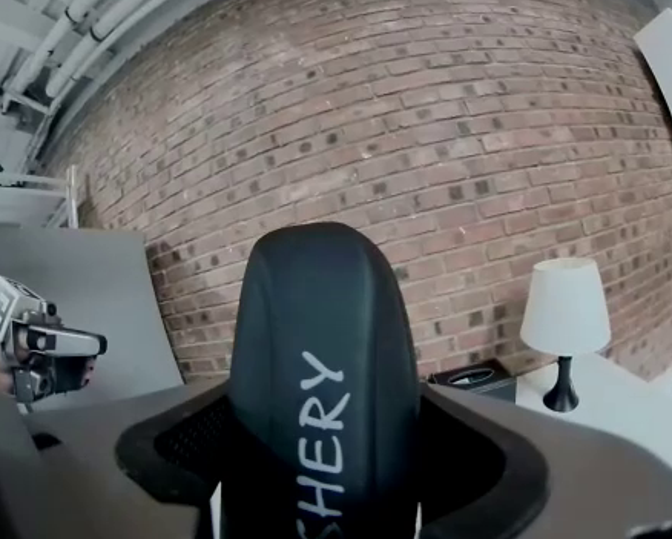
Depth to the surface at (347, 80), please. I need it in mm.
591 mm or so.
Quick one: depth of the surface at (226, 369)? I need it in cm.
Close to 74.3 cm.
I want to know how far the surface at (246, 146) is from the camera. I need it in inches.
Roughly 25.9 in.
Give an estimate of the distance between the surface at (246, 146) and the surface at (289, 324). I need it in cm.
It comes to 75.8 cm.
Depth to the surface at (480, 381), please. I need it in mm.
Roughly 515 mm from the viewpoint.
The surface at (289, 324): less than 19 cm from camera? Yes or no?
yes
